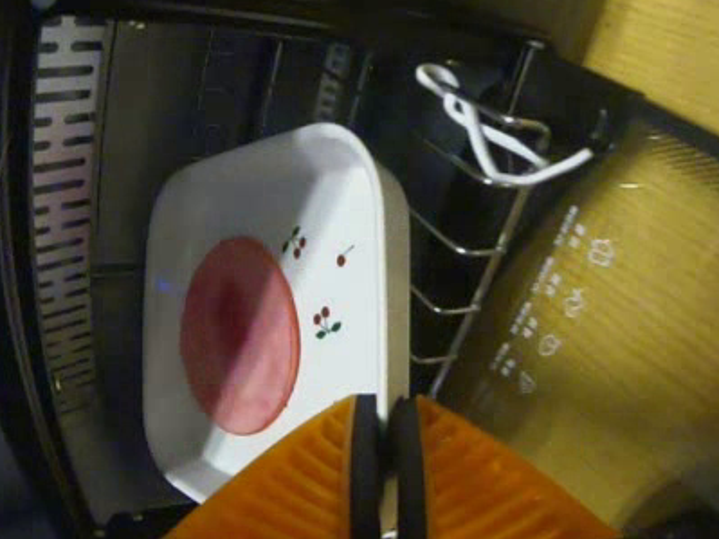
Find the distance between the white plate located at (280, 211) and the camera. No need to be exact.
21 centimetres
Find the distance between point (294, 244) and the camera. No need to be exact.
20 centimetres
Find the distance between point (687, 105) and the camera. No need to be exact.
16 centimetres
Find the distance between point (523, 127) and the camera. No need to be exact.
15 centimetres
Find the distance between point (714, 51) and the camera. No need to be exact.
15 centimetres
Find the distance between point (307, 282) and the camera. No need to be exact.
20 centimetres
